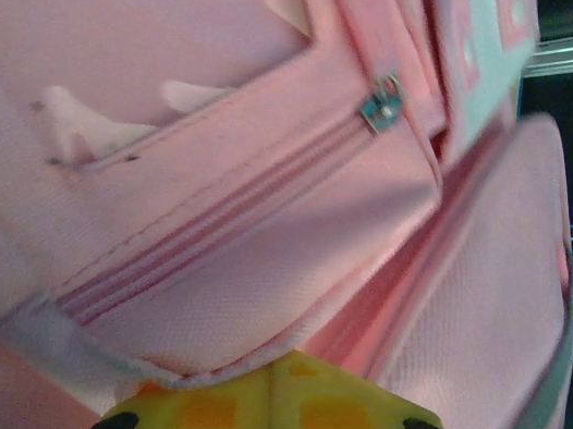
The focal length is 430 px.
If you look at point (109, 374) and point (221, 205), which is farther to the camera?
point (221, 205)

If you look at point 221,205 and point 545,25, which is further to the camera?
point 545,25

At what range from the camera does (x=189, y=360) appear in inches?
2.90

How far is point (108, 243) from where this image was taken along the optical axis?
8.0 cm

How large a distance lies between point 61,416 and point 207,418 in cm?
3.4

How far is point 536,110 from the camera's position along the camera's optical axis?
68.6cm

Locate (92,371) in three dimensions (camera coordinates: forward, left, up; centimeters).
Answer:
(7.3, 3.4, -2.8)

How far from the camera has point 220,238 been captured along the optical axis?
0.091 metres

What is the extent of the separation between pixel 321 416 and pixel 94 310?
45 mm

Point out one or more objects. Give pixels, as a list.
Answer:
- small silver slider (385, 113)

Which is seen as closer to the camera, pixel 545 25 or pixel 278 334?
pixel 278 334

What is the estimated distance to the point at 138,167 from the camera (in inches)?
3.33

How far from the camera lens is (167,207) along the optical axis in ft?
0.286

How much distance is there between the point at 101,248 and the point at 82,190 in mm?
12

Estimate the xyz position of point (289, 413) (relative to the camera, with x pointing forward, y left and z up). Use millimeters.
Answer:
(64, 0, -30)

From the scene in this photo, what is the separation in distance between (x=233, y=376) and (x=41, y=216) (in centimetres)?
4.5

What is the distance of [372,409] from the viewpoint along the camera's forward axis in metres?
0.066

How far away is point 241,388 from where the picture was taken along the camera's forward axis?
0.071 meters
